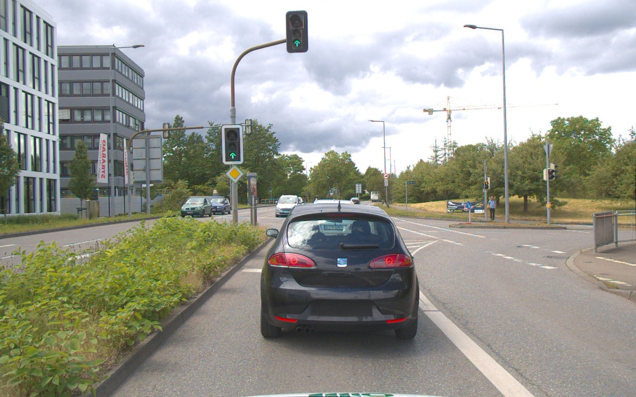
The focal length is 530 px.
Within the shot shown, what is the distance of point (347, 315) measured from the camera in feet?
16.9

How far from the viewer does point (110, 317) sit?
16.3 ft

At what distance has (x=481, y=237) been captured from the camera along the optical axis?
21.3 meters

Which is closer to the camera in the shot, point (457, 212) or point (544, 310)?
point (544, 310)

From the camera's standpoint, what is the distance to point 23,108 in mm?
45581

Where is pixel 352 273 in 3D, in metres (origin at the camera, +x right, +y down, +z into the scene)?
(0.29, 0.73, 5.22)

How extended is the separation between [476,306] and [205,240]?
6.73m

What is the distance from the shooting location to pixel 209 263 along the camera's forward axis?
9.56 metres

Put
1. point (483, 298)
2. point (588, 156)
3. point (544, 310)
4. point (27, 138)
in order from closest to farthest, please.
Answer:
point (544, 310) < point (483, 298) < point (27, 138) < point (588, 156)

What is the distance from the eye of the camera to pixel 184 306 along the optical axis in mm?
6983

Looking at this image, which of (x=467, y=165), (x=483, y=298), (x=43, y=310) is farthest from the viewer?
(x=467, y=165)

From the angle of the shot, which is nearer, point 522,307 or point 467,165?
point 522,307

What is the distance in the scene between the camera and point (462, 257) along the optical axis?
14.5m

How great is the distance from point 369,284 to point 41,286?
3.56 meters

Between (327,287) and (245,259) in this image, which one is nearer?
(327,287)

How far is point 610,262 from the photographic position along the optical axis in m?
12.6

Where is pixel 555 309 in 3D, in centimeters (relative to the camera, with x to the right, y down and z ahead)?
(333, 155, 765)

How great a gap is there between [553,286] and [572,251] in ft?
21.7

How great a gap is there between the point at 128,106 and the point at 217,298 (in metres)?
72.5

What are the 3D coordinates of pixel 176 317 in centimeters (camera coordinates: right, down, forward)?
(-173, 137, 628)

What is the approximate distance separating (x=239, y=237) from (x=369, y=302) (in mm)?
9469

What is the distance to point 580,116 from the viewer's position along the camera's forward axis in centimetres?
6230

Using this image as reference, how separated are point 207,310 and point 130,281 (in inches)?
59.7
